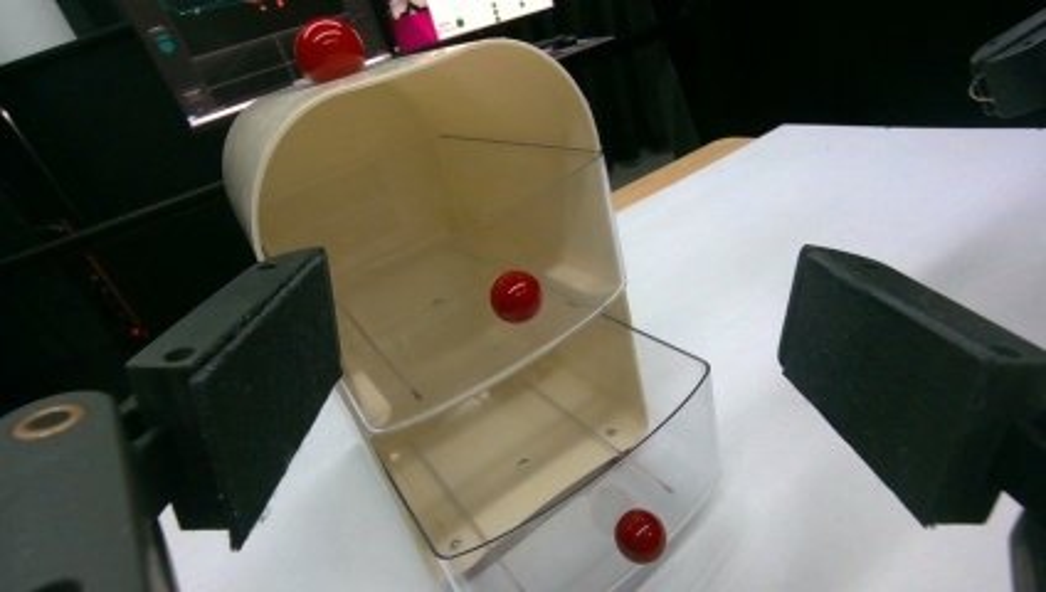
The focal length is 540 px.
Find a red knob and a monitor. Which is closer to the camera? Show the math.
Red knob: at (516, 297), depth ~ 17.0 cm
Monitor: at (235, 43), depth ~ 143.5 cm
Comparison: 17.0 < 143.5
Closer: red knob
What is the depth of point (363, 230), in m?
0.323
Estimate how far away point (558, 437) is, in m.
0.284
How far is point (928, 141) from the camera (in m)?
0.530
